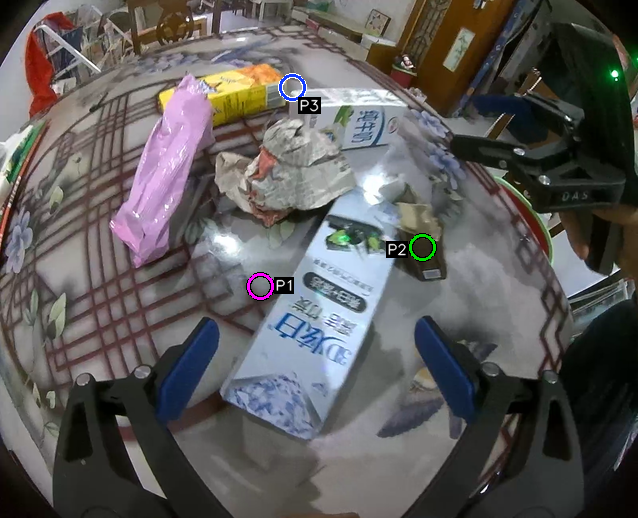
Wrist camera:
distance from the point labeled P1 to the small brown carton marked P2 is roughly 10.9 cm
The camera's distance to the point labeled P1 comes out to 15.7 cm.
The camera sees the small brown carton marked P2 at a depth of 15.1 cm.
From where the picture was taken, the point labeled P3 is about 27.2 cm away.
